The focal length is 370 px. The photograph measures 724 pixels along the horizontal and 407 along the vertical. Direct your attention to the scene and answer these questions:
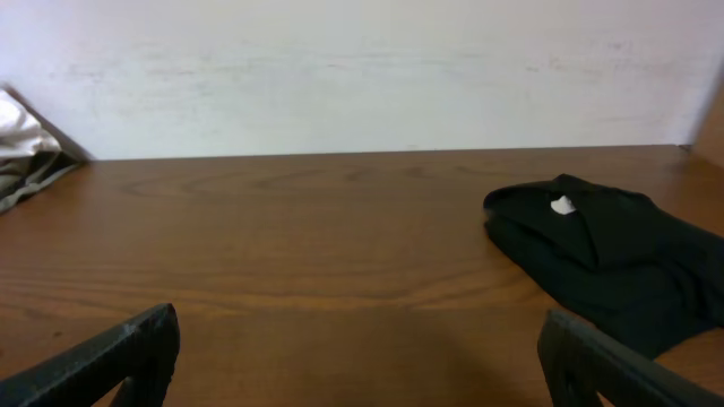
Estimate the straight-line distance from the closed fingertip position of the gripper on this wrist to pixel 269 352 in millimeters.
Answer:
218

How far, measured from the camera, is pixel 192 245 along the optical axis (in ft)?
1.33

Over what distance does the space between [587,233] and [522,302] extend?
0.08 m

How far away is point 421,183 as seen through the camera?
509 millimetres

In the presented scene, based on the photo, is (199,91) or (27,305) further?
(199,91)

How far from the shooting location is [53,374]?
0.06 meters

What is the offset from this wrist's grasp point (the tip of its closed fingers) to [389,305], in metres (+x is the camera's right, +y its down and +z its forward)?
(0.027, 0.056, 0.227)

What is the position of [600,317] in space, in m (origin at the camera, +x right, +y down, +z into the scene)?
(0.194, 0.093, 0.293)

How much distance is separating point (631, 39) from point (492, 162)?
25.3 centimetres

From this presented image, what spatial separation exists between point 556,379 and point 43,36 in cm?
71.7

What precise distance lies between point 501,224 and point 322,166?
28.4 centimetres

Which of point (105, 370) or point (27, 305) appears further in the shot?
point (27, 305)

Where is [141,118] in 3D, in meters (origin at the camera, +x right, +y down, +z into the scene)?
(-0.344, -0.133, 0.579)

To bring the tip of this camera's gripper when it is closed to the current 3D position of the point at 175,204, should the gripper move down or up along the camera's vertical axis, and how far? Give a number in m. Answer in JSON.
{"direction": "up", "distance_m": 0.032}

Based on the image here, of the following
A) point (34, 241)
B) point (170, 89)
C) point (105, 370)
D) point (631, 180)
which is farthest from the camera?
point (170, 89)

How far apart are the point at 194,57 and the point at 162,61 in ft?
0.16

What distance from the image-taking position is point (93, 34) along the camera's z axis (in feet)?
1.70

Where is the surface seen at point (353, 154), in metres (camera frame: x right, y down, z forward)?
(-0.008, -0.078, 0.604)

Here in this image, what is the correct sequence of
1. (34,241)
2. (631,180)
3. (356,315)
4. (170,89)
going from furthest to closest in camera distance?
1. (170,89)
2. (631,180)
3. (34,241)
4. (356,315)

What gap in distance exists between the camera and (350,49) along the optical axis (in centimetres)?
52.6

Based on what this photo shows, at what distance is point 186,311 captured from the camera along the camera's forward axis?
322 mm

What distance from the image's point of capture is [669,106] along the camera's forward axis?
0.56 m

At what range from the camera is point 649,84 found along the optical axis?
54.7cm

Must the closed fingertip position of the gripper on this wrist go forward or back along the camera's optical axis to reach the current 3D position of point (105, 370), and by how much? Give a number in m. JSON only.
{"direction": "back", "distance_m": 0.025}

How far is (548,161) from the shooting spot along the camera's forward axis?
560 millimetres

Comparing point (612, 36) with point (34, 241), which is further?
point (612, 36)

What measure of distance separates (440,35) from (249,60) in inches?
10.92
